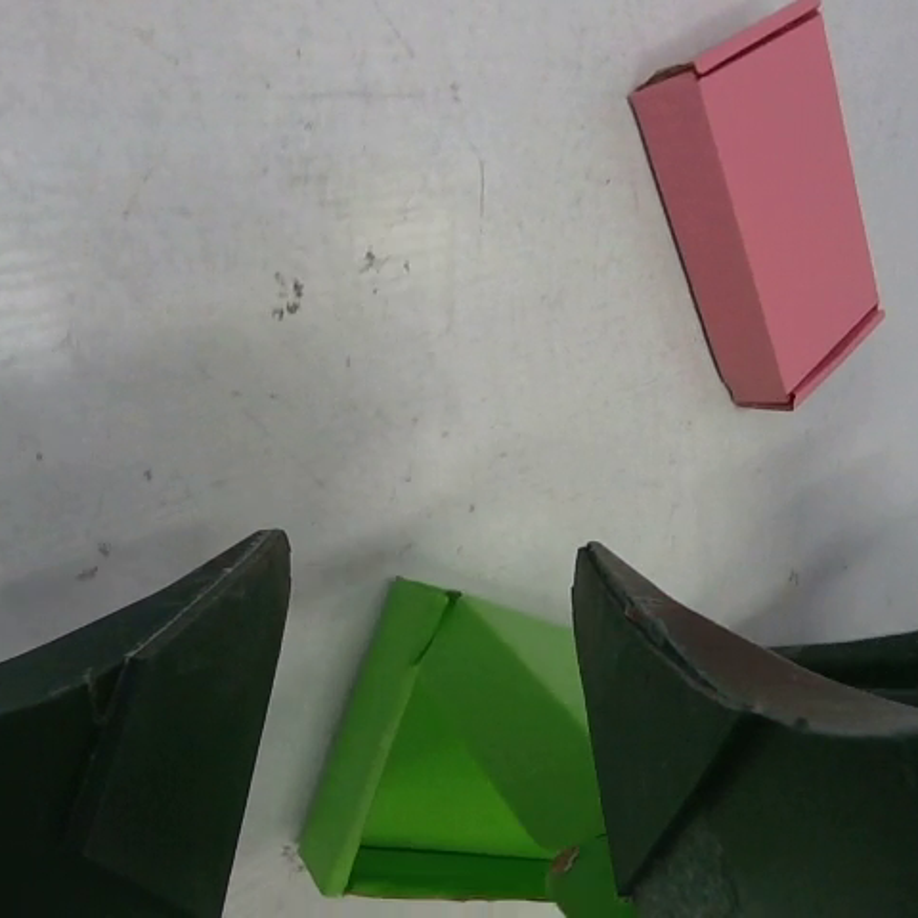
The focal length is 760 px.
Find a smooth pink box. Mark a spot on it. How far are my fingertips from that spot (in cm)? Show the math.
Where the fingertips would meet: pixel (427, 554), depth ≈ 14.9 cm
Smooth pink box: pixel (739, 123), depth ≈ 25.1 cm
Ahead = object depth - fingertip depth = 25.1 - 14.9 = 10.2 cm
Right of the fingertips ≈ 10.1 cm
Down from the fingertips ≈ -13.3 cm
Distance = sqrt(ahead^2 + right^2 + down^2) = sqrt(10.2^2 + 10.1^2 + (-13.3)^2) = 19.6 cm
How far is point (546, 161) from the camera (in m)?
0.24
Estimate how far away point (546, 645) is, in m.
0.21
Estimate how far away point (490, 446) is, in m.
0.23
